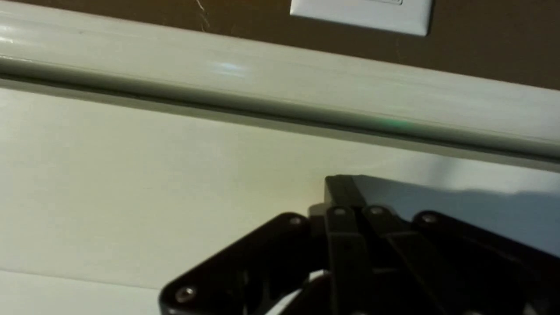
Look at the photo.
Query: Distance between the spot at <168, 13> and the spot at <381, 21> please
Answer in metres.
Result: Approximately 0.186 metres.
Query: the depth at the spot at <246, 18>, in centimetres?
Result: Approximately 28.0 centimetres.
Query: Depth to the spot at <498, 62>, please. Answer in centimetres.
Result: Approximately 29.6 centimetres.
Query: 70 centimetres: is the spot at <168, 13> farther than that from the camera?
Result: No.
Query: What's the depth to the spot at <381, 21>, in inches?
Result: Approximately 11.3 inches.
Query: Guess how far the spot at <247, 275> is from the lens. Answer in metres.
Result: Approximately 0.095 metres.
